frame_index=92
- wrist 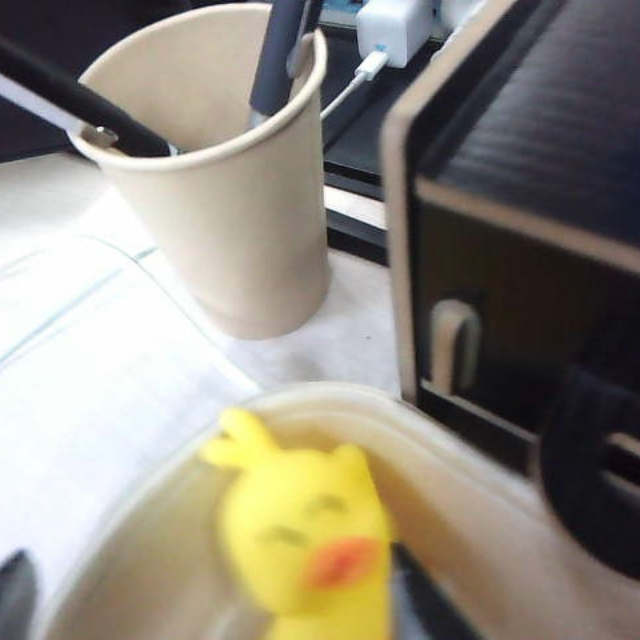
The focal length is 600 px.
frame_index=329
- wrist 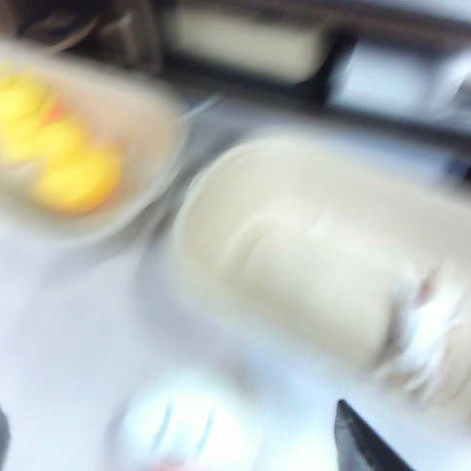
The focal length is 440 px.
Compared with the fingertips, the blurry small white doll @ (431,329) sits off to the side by 115 mm right.
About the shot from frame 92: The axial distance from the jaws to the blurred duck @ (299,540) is 26 mm.
